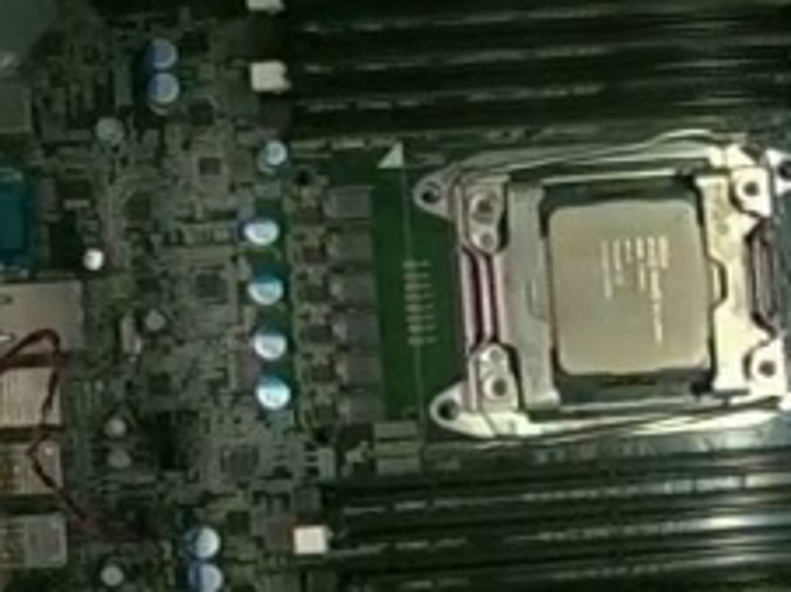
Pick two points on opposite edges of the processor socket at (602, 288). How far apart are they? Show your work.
Real size ≈ 8.1 cm
Endpoints: (465, 300), (775, 275)
Size in pixels = √((775 − 465)² + (300 − 275)²) = 311 px
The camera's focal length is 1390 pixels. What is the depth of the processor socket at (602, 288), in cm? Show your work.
Distance from the camera = focal length × real size / size in pixels = 1390 × 8.1 / 311 = 36.2 cm
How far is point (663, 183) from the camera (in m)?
0.36
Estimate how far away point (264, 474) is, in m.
0.36
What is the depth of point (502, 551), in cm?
35.6
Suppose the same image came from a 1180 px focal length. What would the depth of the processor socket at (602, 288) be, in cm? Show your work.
Distance from the camera = focal length × real size / size in pixels = 1180 × 8.1 / 311 = 30.7 cm
